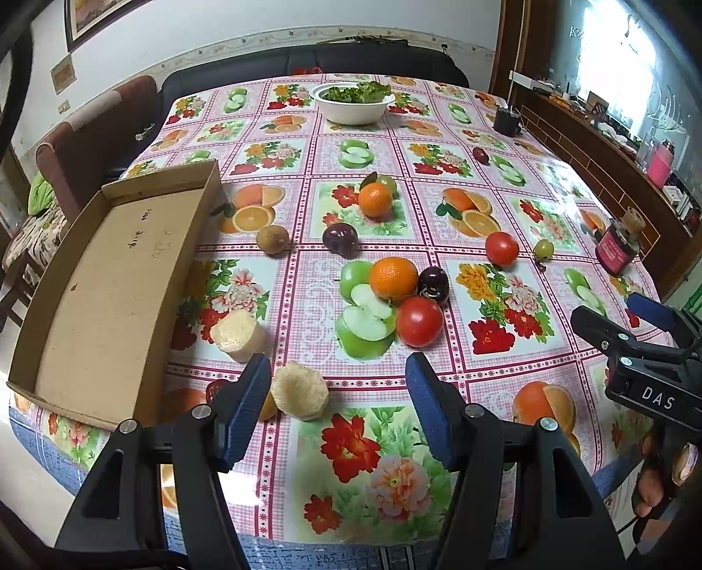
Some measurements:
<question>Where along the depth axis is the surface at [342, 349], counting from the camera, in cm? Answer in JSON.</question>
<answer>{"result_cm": 18.1}</answer>
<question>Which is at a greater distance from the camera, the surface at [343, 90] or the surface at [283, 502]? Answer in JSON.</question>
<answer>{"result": "surface at [343, 90]"}</answer>
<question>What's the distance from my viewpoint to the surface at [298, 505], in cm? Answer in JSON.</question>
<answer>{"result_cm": 11.3}</answer>
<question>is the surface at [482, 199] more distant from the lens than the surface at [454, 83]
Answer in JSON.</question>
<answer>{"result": false}</answer>
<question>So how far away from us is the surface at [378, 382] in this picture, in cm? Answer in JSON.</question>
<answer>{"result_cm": 16.6}</answer>
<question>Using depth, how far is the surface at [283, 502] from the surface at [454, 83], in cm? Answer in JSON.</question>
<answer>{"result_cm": 181.5}</answer>
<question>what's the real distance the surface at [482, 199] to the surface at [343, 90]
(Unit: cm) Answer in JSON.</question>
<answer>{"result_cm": 32.3}</answer>
